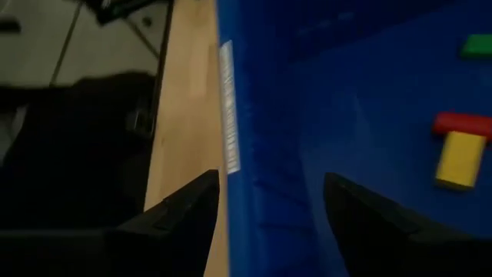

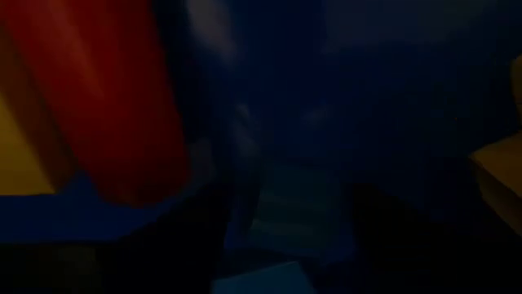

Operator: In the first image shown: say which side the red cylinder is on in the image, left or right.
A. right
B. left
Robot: A
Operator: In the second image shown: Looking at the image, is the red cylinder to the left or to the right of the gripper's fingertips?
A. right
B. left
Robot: B
